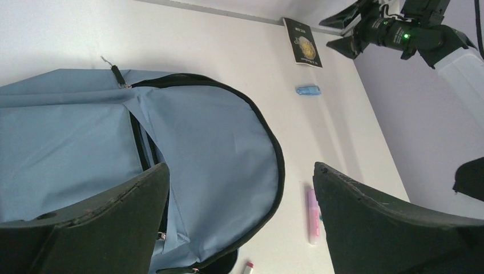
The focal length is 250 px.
The gripper's remaining advance to be level with the pink highlighter is 13.7 cm.
Along the gripper's pointing direction, the bag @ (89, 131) lies ahead of the fingertips by 12.7 cm.
To be in line with the zip @ (178, 79), the fingertips should slide 10.8 cm left.
The left/right gap between the gripper fingers and the bag measures 19.7 cm left.
To be in line with the pink highlighter, the fingertips should slide 15.4 cm right.
